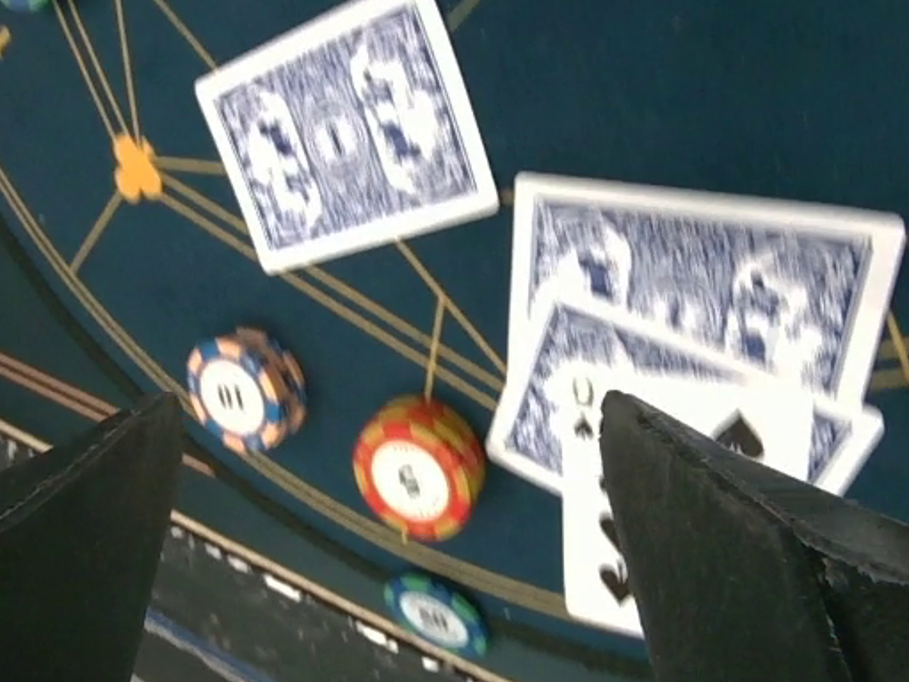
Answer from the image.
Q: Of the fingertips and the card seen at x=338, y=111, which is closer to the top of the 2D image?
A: the card seen at x=338, y=111
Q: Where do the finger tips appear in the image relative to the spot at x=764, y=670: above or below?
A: above
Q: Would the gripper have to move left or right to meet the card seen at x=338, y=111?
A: left
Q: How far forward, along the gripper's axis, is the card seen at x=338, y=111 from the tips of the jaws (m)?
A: about 0.113 meters
